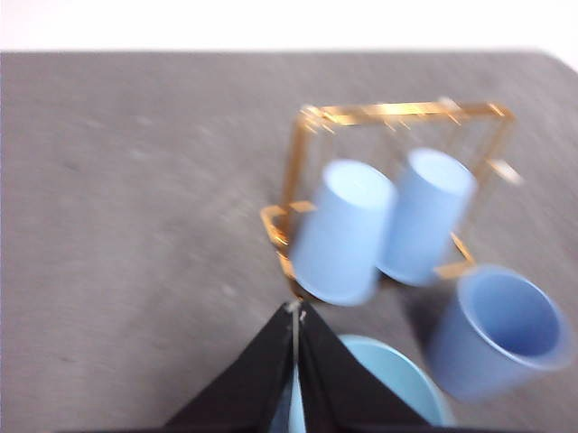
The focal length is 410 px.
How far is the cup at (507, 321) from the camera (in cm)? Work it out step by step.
True size ≈ 12.2 cm
Edge pixels: (427, 355), (554, 303)
Size in pixels = √((554 - 427)² + (355 - 303)²) = 137 px
Depth = focal length × true size / size in pixels = 410 × 12.2 / 137 = 36.5 cm
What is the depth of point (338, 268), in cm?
35.1
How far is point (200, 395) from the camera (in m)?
0.076
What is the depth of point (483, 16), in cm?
87.0
